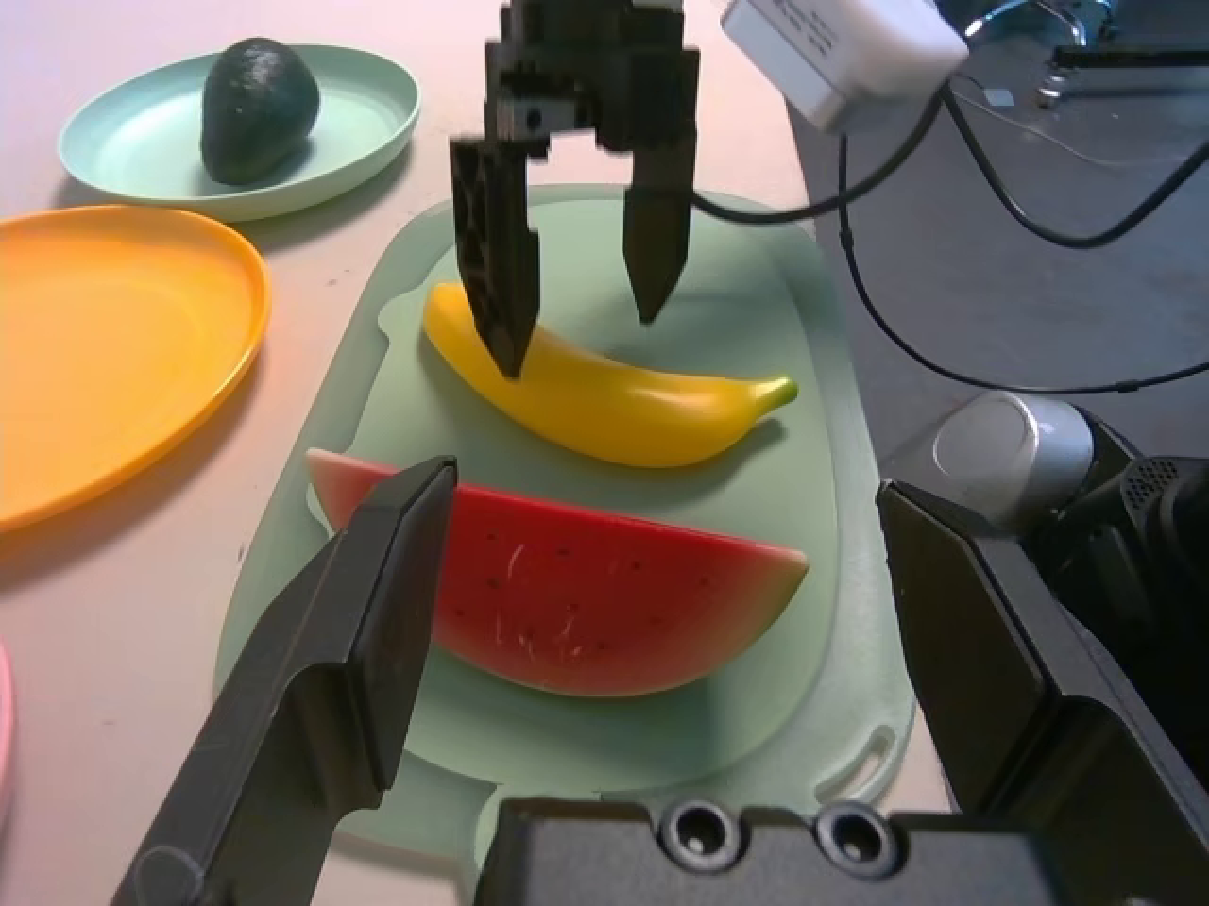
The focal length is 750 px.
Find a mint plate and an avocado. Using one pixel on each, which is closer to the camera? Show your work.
Mint plate: at (135, 153), depth ≈ 40.3 cm
Avocado: at (259, 108), depth ≈ 36.3 cm
Comparison: 36.3 < 40.3
Closer: avocado
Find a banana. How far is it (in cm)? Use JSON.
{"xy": [605, 391], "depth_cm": 24.0}
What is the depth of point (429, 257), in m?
0.33
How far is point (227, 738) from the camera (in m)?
0.07
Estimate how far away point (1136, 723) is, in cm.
7.3
